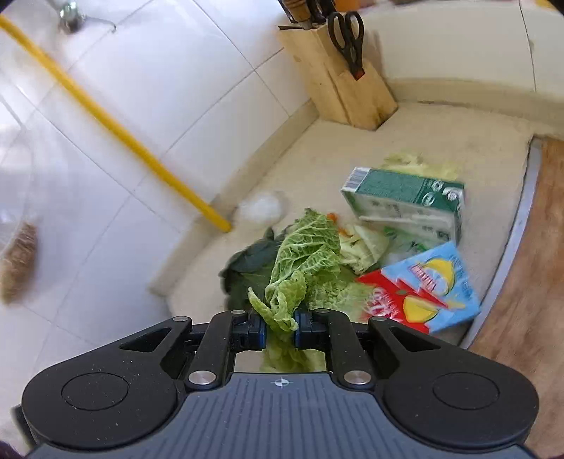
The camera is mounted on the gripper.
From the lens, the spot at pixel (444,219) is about 0.199 metres away.
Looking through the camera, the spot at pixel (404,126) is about 0.358 metres away.
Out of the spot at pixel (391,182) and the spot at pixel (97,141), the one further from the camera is the spot at pixel (97,141).
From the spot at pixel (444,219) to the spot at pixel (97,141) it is 0.481 metres.
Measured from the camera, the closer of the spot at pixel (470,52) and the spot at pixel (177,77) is the spot at pixel (470,52).
